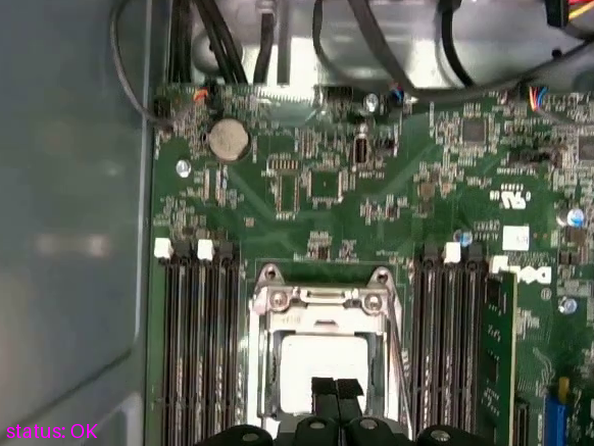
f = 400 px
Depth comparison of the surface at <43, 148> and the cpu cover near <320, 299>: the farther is the cpu cover near <320, 299>.
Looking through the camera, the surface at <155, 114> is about 201 mm away.
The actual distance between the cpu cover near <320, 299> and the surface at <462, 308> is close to 70 mm.
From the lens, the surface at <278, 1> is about 220 mm away.
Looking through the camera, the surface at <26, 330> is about 124 mm away.
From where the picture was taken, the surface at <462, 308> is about 196 mm away.
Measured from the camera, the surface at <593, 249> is 197 mm away.
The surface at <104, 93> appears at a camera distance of 167 mm.
